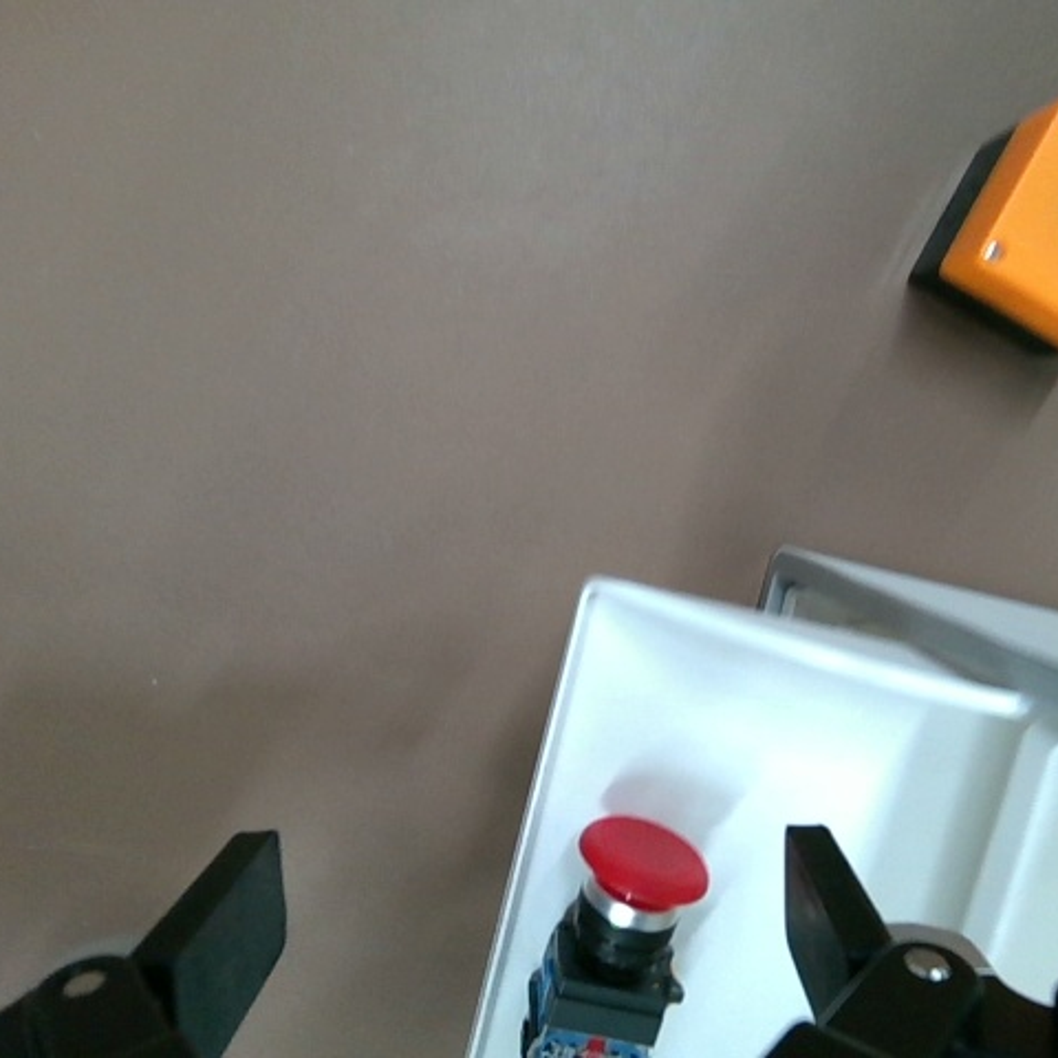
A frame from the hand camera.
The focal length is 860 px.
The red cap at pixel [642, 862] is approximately 3.7 cm in width.
